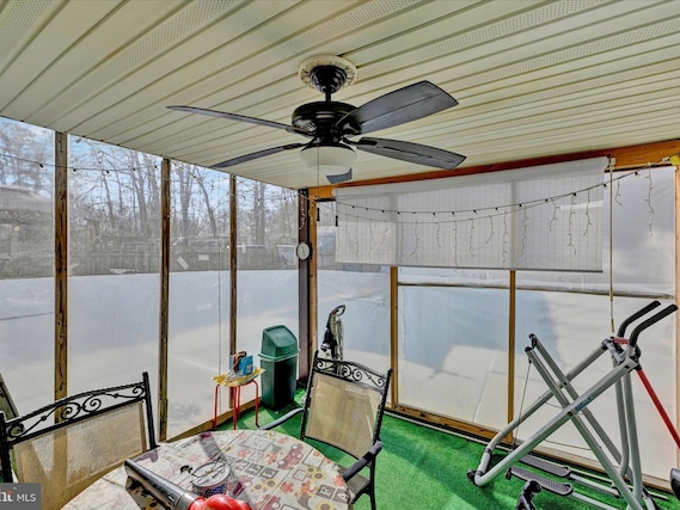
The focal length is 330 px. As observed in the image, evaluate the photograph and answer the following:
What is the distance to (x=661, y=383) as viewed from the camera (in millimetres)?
2604

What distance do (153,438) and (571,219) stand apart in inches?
135

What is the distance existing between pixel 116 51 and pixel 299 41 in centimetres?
77

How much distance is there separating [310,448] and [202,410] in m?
1.91

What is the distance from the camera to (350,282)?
4.07 m

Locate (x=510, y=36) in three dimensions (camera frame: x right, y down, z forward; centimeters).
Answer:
(64, -82, 124)

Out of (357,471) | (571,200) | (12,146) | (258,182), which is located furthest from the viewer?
(258,182)

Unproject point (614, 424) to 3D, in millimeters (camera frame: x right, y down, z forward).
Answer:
(2312, 1427, 2784)

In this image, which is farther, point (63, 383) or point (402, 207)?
point (402, 207)

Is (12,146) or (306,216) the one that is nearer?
(12,146)

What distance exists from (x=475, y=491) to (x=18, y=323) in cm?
347

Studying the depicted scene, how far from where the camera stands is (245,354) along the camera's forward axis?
3.27 meters

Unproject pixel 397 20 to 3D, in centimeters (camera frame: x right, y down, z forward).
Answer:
(20, -82, 116)

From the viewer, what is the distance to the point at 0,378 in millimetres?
2184

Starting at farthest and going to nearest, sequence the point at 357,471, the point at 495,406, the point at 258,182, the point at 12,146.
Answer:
the point at 258,182 → the point at 495,406 → the point at 12,146 → the point at 357,471

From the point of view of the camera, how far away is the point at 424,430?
339 centimetres

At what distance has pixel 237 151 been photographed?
8.90ft

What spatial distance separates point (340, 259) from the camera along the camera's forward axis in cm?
402

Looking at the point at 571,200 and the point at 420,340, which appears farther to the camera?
the point at 420,340

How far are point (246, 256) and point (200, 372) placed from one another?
1.28 metres

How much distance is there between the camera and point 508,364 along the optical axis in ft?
10.4

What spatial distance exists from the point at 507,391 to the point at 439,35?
10.3 ft

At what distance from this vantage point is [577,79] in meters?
1.54
